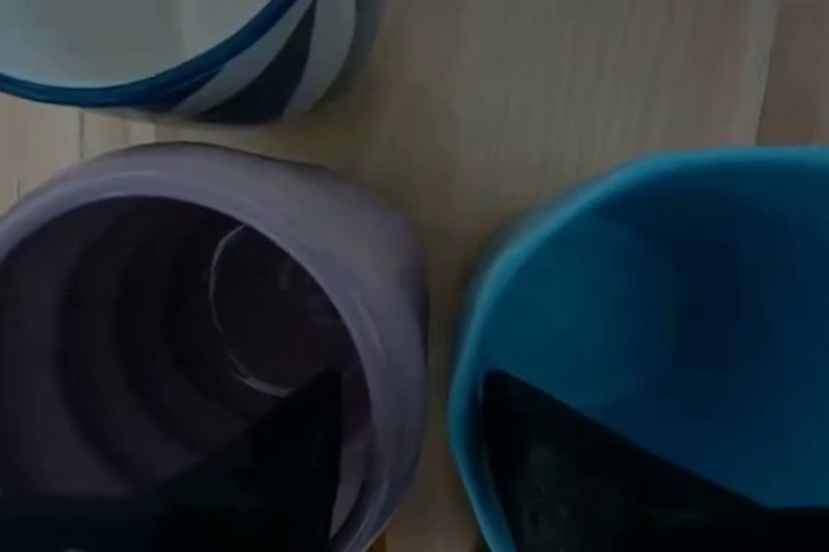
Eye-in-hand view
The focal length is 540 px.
- In a re-render with exponential distance fog, which would show weaker contrast, the blue mug at 686,297 or the lavender mug at 89,314?
= the blue mug
- To give the blue mug at 686,297 more sideways clearance from the lavender mug at 89,314, which way should the blue mug at 686,297 be slid in the image, right or left?
= right
- Which side edge of the image is the blue mug at 686,297 not nearer to than the lavender mug at 89,314, left or right?
= left
- A robot ignoring depth compares the image sizes of the lavender mug at 89,314 and the blue mug at 686,297. Would it underestimate or overestimate the true size of the lavender mug at 89,314 relative to the blue mug at 686,297?
= overestimate
